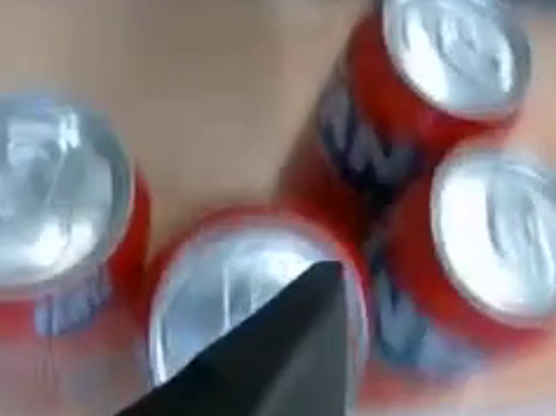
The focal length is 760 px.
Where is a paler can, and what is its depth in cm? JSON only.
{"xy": [12, 208], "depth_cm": 18.3}
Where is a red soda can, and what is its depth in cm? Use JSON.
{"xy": [425, 90], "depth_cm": 23.4}
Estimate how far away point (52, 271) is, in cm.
17.9
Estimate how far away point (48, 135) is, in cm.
19.3
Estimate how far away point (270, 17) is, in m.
0.376
